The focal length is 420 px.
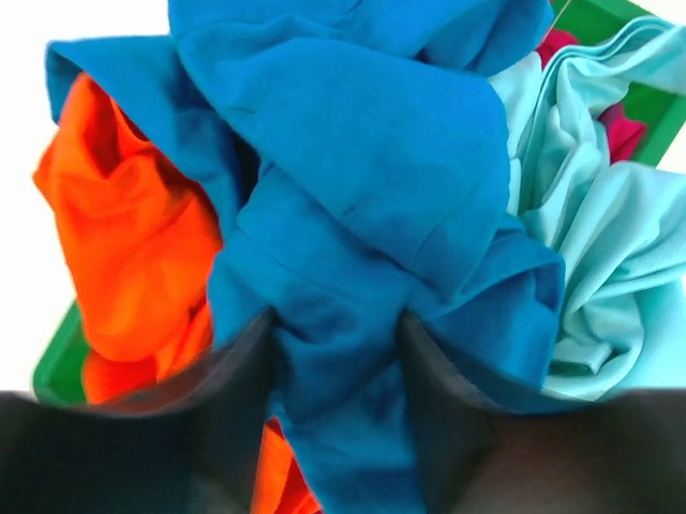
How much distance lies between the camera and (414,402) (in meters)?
0.11

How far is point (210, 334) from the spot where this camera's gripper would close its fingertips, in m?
0.08

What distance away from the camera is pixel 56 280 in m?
0.31

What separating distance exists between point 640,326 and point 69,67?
0.26 meters

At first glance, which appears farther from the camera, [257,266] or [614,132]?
[614,132]

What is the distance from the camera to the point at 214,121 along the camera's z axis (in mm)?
166

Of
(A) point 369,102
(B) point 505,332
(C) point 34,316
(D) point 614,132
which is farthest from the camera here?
(C) point 34,316

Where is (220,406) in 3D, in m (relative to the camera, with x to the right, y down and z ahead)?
(-0.023, 0.028, 0.078)

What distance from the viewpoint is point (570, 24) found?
228mm

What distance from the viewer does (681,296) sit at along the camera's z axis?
0.571ft

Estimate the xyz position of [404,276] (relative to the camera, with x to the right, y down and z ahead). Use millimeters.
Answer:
(21, 6, 138)

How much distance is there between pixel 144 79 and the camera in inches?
6.17

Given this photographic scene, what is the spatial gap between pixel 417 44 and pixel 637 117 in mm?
180

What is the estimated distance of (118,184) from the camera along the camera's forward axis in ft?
0.52

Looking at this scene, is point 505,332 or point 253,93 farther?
point 505,332

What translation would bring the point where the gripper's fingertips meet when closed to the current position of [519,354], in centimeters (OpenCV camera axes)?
(6.6, 1.4, 0.1)

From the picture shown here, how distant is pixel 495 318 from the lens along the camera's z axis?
154 mm

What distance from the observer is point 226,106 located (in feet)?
0.43

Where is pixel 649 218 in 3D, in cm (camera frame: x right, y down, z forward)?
(12.3, -1.6, 16.6)

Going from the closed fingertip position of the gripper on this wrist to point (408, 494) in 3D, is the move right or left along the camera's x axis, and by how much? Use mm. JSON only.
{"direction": "right", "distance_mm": 24}

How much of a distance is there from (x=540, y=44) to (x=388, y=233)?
0.17 meters

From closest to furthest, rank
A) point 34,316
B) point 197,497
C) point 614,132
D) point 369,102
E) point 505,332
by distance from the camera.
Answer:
point 197,497
point 369,102
point 505,332
point 614,132
point 34,316

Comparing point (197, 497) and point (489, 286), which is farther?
point (489, 286)

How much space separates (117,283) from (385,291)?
11.3 centimetres

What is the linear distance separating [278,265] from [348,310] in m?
0.03

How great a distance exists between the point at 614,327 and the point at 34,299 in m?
0.37

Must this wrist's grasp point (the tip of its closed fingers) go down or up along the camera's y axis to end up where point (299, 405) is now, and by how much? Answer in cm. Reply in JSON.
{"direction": "down", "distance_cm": 2.6}
